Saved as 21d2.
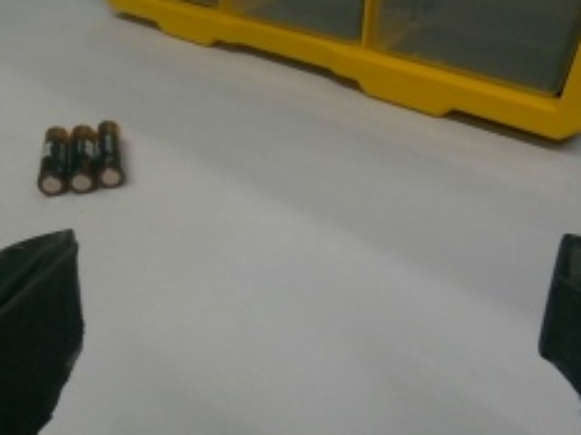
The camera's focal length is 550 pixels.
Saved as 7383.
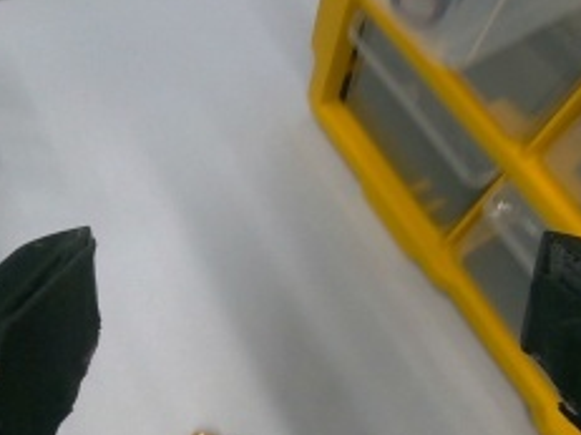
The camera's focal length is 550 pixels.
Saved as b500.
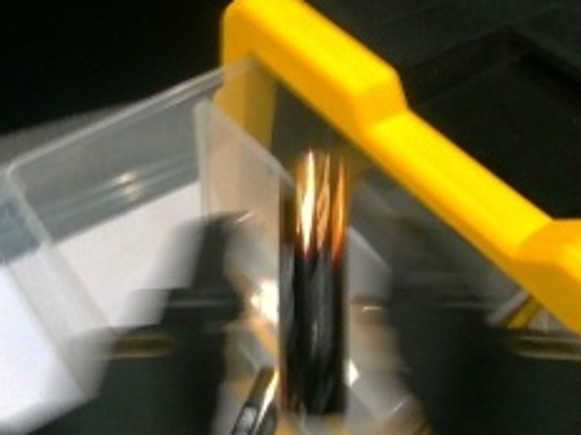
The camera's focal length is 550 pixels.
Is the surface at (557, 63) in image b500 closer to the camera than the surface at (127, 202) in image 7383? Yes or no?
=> yes
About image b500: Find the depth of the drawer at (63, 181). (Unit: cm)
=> 16.7 centimetres
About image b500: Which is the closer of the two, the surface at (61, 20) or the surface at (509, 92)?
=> the surface at (509, 92)
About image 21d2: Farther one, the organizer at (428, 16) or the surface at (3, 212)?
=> the organizer at (428, 16)
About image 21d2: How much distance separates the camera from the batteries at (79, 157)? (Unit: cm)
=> 28.1 centimetres
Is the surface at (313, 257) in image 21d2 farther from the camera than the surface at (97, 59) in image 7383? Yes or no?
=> no
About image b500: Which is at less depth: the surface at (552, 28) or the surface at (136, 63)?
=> the surface at (552, 28)
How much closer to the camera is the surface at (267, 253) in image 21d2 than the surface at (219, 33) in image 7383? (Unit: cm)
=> 17.0 centimetres
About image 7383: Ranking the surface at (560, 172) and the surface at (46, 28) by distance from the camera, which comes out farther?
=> the surface at (46, 28)
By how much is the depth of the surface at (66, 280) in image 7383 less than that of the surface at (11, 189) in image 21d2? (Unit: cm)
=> 20.2 centimetres
